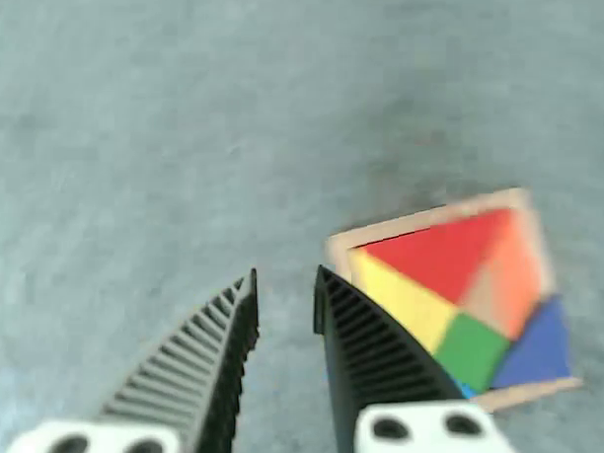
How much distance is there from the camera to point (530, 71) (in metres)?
0.277

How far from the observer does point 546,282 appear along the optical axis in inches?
10.24

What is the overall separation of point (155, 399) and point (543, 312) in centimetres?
24.3

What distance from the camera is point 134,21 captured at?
10.50 inches

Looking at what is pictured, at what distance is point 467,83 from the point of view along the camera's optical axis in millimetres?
275

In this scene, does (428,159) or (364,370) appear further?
(428,159)

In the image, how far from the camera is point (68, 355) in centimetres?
25.2

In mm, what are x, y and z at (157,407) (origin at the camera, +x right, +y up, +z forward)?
(-26, -32, 81)

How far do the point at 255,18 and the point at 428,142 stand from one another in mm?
130

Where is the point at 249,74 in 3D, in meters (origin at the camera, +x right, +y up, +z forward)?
(-0.032, 0.091, 0.268)

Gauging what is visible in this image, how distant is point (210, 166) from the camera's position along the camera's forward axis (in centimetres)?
26.3

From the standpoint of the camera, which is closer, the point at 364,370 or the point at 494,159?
the point at 364,370

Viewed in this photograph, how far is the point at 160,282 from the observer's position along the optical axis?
257mm

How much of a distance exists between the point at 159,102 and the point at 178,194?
5.6cm

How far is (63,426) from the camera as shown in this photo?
0.072 metres

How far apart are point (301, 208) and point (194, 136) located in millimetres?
76

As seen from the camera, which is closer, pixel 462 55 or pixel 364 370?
pixel 364 370
